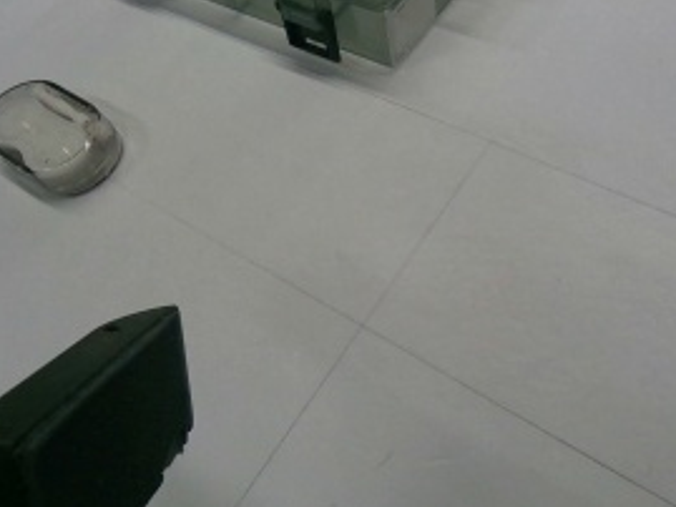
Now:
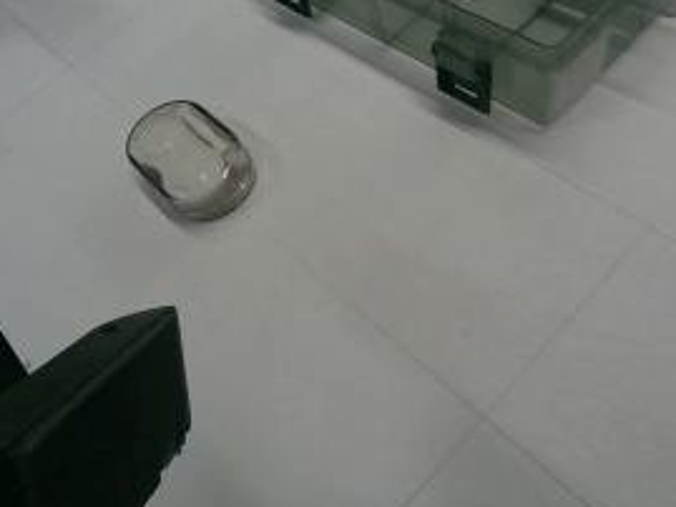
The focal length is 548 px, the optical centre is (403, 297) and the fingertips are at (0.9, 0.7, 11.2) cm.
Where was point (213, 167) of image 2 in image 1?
[75, 139]
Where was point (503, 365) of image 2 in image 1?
[377, 277]
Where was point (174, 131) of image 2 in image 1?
[30, 110]
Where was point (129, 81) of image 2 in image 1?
out of view
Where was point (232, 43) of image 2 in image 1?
[83, 26]
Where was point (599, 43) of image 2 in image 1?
out of view
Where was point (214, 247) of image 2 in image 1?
[89, 219]
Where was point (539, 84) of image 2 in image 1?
[375, 24]
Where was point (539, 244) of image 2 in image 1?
[398, 170]
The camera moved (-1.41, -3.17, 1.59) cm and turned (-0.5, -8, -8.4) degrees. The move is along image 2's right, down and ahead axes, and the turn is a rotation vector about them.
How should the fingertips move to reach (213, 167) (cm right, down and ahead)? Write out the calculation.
In image 1: (75, 139)
Lens distortion: small
Without the rotation = (75, 139) rotated by (0.5, 8, 8.4) degrees = (195, 106)
Shift in y = 106 − 167 = -61 px
Pixels from centre = 106 − 297 = -191 px
Depth = (focal length × move down − pixels from centre × move ahead) / shift = (548 × (-3.17) − (-191) × 1.59) / (-61) = (-1737.16 − (-303.69)) / (-61) = -1433.47 / (-61) = 23.5 cm
Right of the camera = (x − centre x) × depth / focal length = (213 − 403) × 23.5 / 548 = -8.1 cm
Down from the camera = (y − centre y) × depth / focal length = (167 − 297) × 23.5 / 548 = -5.6 cm
From the fingertips = (right, down, depth) − fingertips = (-8.1, -5.6, 23.5) − (0.9, 0.7, 11.2) = (-9.0, -6.3, 12.3) cm
Between the fingers? no
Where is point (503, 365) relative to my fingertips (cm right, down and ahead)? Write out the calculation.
In image 1: (377, 277)
Lens distortion: small
Without the rotation = (377, 277) rotated by (0.5, 8, 8.4) degrees = (457, 274)
Shift in y = 274 − 365 = -91 px
Pixels from centre = 274 − 297 = -23 px
Depth = (focal length × move down − pixels from centre × move ahead) / shift = (548 × (-3.17) − (-23) × 1.59) / (-91) = (-1737.16 − (-36.57)) / (-91) = -1700.59 / (-91) = 18.7 cm
Right of the camera = (x − centre x) × depth / focal length = (503 − 403) × 18.7 / 548 = 3.4 cm
Down from the camera = (y − centre y) × depth / focal length = (365 − 297) × 18.7 / 548 = 2.3 cm
From the fingertips = (right, down, depth) − fingertips = (3.4, 2.3, 18.7) − (0.9, 0.7, 11.2) = (2.5, 1.6, 7.5) cm
Between the fingers? no
